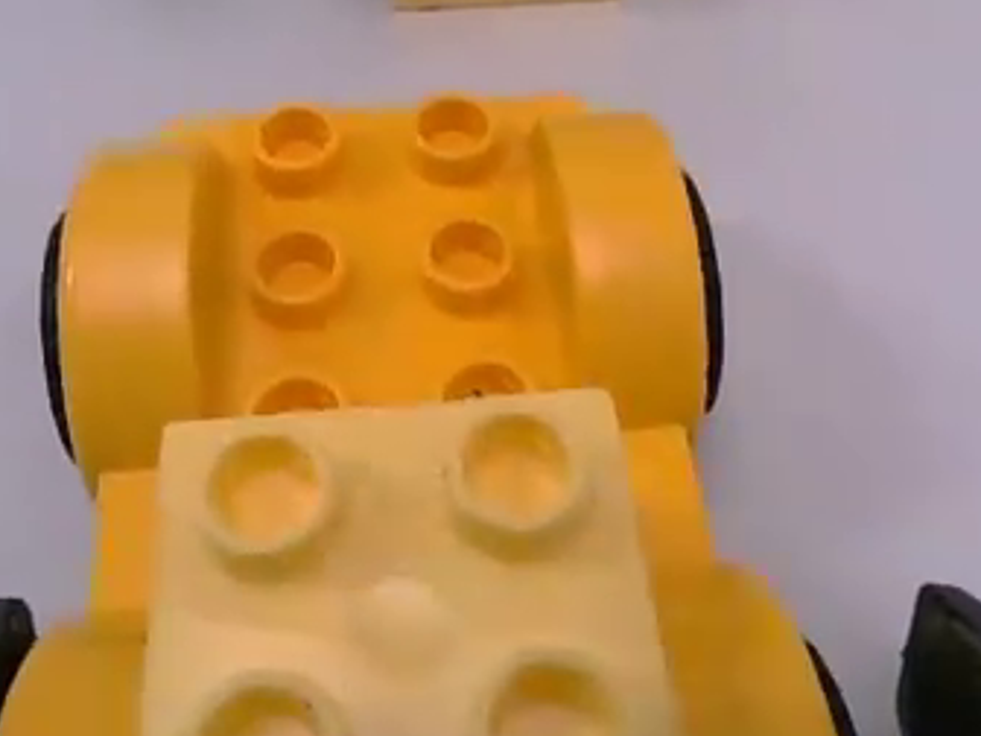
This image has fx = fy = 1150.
the pale-topped yellow block at pixel (416, 714) sideways correction: Left by 0.4cm.
